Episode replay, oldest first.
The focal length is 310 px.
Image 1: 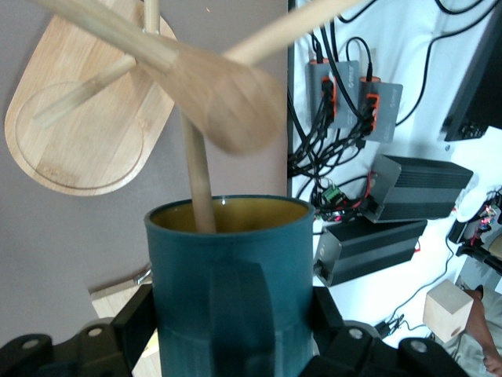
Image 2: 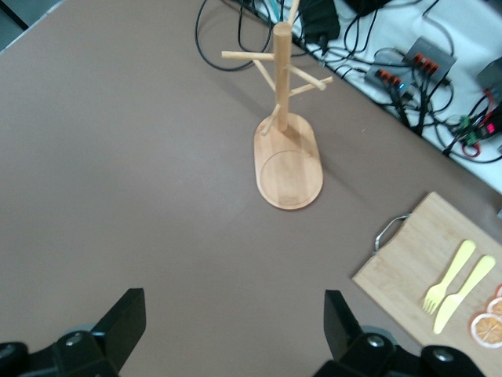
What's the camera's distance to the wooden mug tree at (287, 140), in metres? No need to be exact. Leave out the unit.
0.66

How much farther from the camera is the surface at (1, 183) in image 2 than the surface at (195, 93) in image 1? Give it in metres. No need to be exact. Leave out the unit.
0.61

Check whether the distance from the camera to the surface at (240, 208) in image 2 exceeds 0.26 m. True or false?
true

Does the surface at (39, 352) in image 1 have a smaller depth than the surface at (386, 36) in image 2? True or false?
true

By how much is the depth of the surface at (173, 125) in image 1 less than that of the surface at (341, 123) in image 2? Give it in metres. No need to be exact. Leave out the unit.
0.30

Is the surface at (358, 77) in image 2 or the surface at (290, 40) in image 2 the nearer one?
surface at (290, 40) in image 2

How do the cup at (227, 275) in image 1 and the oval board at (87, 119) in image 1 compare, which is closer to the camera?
cup

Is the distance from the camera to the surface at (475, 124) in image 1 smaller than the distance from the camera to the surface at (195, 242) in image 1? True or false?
false

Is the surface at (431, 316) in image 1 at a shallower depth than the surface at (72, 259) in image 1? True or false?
false

